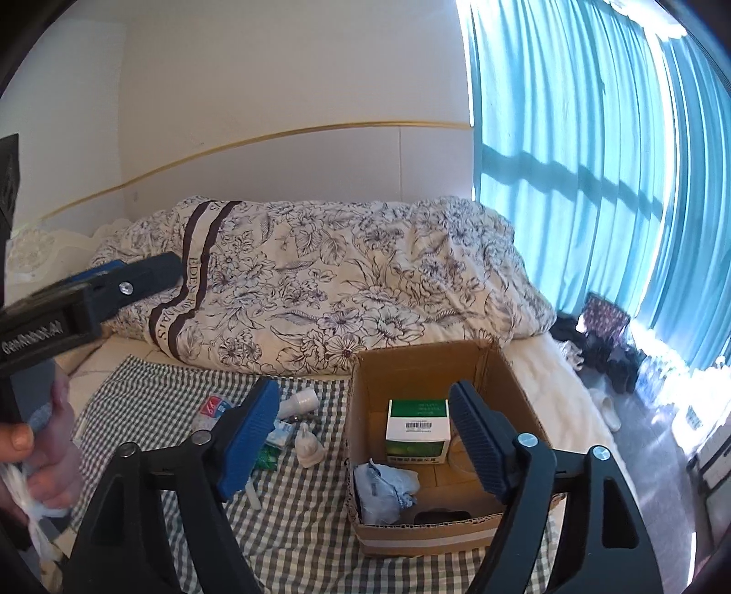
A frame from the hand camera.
The open brown cardboard box located at (x=424, y=366) is how far from the camera in centimeters? Answer in JSON.
=> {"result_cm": 43.2}
Between the green-and-white carton located at (x=416, y=426) and the small white bottle located at (x=304, y=400), which is further from where the shot was taken? Answer in JSON.
=> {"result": "small white bottle"}
The green-and-white checked cloth located at (x=151, y=388) and point (x=292, y=504): which is further from the camera? Answer in JSON.
=> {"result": "green-and-white checked cloth located at (x=151, y=388)"}
For point (x=334, y=289) and point (x=505, y=312), how much farther from the camera is the first in centimeters? Answer in JSON.
=> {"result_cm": 17.8}
the depth at point (x=476, y=77) in centimeters? Answer in JSON.
=> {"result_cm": 89.5}
